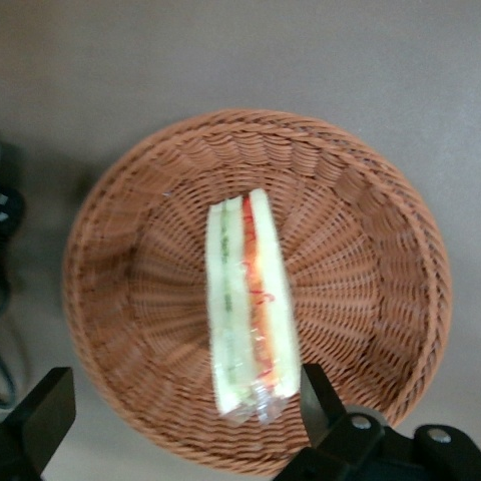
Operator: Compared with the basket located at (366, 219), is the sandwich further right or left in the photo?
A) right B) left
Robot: B
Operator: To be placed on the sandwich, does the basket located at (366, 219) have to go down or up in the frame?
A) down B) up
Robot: A
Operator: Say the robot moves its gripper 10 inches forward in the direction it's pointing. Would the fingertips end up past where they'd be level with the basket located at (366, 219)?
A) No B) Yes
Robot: B
